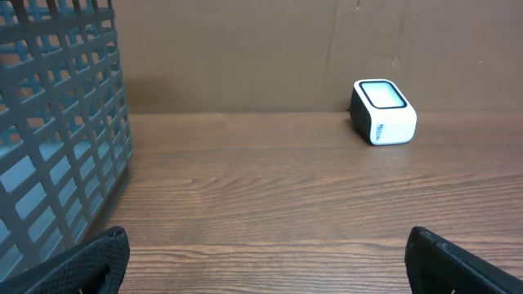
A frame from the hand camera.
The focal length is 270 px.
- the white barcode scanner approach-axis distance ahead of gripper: 37 centimetres.
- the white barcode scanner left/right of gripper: Right.
